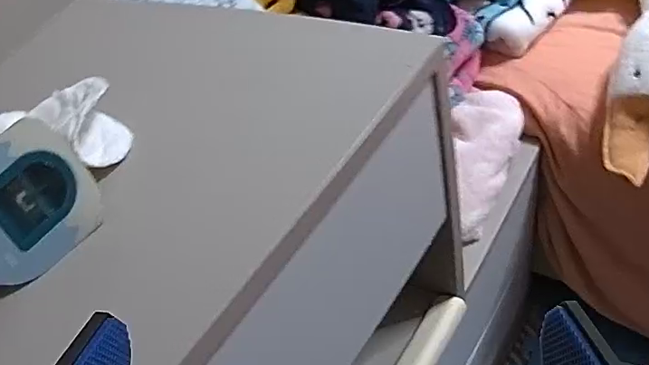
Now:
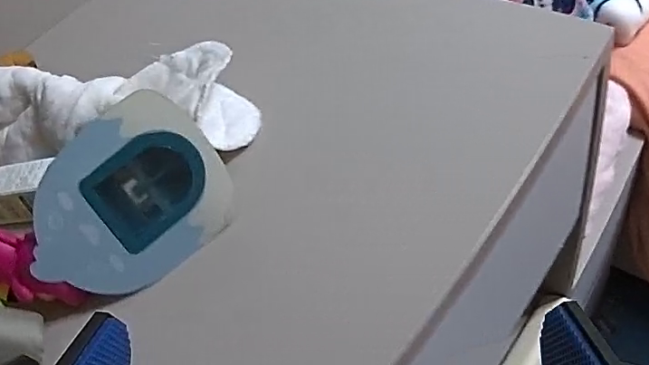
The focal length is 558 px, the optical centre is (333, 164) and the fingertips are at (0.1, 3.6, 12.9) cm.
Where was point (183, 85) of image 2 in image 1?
[68, 115]
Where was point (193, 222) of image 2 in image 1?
[69, 223]
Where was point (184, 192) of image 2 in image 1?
[62, 200]
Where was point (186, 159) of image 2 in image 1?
[60, 173]
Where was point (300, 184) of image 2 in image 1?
[157, 190]
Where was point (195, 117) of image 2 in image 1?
[72, 139]
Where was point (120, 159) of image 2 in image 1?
[10, 174]
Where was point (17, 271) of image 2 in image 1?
out of view
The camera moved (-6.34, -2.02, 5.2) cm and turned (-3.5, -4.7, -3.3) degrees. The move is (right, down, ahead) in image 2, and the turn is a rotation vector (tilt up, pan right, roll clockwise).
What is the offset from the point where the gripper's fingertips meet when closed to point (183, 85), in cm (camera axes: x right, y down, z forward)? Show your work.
Same point in image 1: (68, 115)
Lens distortion: too large to triangulate
Depth ≈ 30.2 cm
Right of the camera ≈ -8.4 cm
Down from the camera ≈ -4.4 cm
Offset = (right, down, depth) - fingertips = (-8.4, -4.4, 30.2) - (0.1, 3.6, 12.9) = (-8.5, -8.0, 17.3) cm
Between the fingers? no
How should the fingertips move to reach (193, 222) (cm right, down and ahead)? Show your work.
Same point in image 1: (69, 223)
Lens distortion: too large to triangulate
Depth ≈ 26.5 cm
Right of the camera ≈ -6.9 cm
Down from the camera ≈ 2.8 cm
Offset = (right, down, depth) - fingertips = (-6.9, 2.8, 26.5) - (0.1, 3.6, 12.9) = (-7.0, -0.8, 13.6) cm
Between the fingers? no
